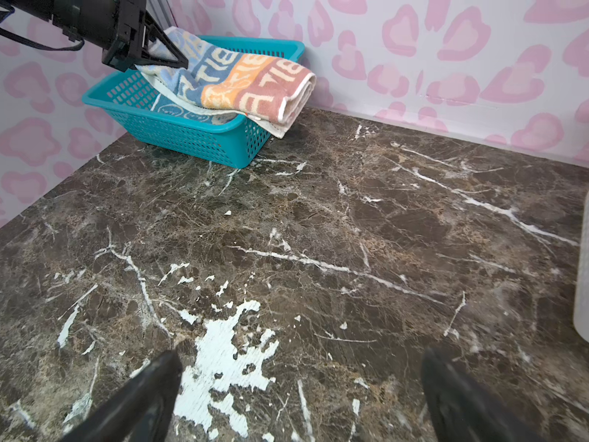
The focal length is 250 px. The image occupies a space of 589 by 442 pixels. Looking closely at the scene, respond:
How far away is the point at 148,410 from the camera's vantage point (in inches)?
3.03

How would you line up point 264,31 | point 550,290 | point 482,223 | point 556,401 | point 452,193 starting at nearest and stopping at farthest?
point 556,401
point 550,290
point 482,223
point 452,193
point 264,31

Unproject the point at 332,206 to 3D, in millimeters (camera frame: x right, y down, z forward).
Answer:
(56, -20, 367)

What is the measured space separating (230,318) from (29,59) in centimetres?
58.3

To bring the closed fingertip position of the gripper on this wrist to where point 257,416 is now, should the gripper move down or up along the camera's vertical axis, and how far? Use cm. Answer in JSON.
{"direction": "down", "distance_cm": 12.6}

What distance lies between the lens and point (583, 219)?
0.291 metres

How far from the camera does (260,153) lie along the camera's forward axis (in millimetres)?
459

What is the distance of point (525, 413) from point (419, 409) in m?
0.088

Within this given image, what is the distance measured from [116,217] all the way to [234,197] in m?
0.202

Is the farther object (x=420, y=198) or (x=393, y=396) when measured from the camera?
(x=420, y=198)

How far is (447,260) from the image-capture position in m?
0.296

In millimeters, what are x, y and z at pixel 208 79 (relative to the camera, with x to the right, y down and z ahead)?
(-141, -217, 406)

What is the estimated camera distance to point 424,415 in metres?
0.221

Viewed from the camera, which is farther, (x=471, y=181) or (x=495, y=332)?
(x=471, y=181)

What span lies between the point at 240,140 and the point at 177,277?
20.8 cm

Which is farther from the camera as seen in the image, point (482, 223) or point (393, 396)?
point (482, 223)

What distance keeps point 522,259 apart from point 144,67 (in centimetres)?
55.6

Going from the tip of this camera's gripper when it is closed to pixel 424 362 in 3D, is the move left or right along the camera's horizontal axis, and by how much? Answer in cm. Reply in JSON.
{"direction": "right", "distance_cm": 4.8}

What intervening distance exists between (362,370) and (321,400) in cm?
4.9

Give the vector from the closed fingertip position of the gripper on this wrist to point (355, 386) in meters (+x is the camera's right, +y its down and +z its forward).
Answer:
(0.059, 0.101, 0.146)

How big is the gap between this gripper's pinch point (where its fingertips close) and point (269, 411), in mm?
192

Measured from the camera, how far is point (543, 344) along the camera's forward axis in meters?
0.236

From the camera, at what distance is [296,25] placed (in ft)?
1.505

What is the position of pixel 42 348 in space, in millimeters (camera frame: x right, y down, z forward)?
(-311, 147, 310)

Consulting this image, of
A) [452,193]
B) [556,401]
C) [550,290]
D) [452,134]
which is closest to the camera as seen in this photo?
[556,401]

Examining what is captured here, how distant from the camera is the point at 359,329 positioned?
0.269m

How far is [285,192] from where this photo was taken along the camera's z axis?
1.298 ft
